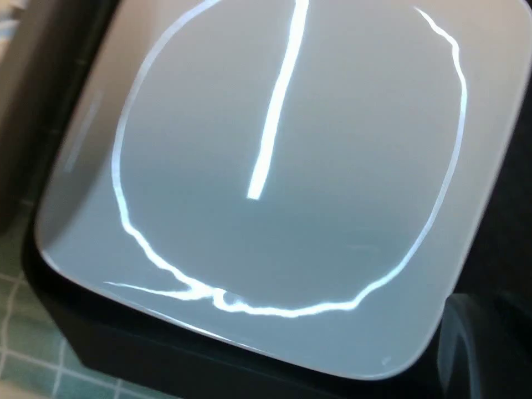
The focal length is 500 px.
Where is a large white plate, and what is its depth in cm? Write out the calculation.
Position in the image: (290, 233)
Opposite edges: (92, 72), (483, 209)
Size in the image = √((483 - 92)² + (209 - 72)²) = 414 px
Physical size ≈ 24.5 cm
Depth = focal length × physical size / size in the image = 500 × 24.5 / 414 = 29.6 cm
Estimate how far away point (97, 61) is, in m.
0.306
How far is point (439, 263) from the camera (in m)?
0.282
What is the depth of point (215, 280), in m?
0.292
